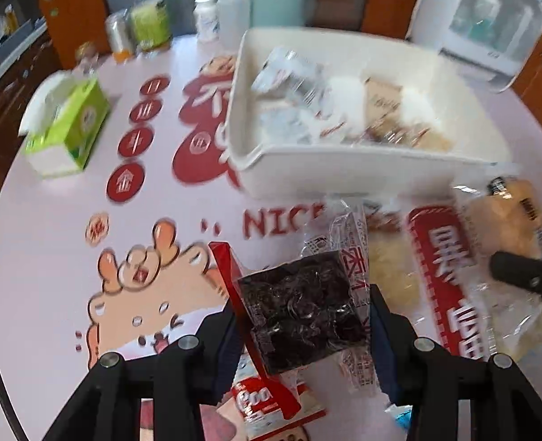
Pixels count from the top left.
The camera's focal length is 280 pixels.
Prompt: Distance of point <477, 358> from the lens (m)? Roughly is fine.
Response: about 0.20 m

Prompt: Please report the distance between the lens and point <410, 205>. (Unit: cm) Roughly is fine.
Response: about 29 cm

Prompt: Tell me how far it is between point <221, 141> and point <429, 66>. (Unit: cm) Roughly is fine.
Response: about 35 cm

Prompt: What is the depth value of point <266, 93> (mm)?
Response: about 358 mm

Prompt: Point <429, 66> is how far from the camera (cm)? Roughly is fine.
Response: about 35 cm

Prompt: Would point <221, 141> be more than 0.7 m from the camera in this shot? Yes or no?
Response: no

